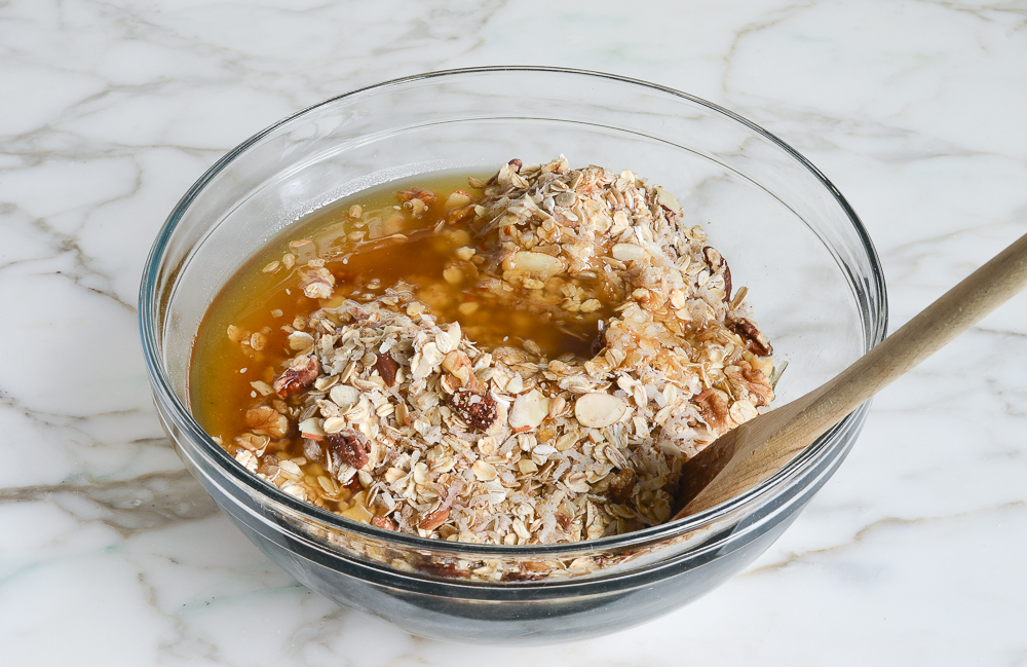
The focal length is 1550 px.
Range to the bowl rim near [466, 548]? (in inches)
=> 18.3 in.
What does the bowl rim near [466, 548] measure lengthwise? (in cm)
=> 23.5 cm.
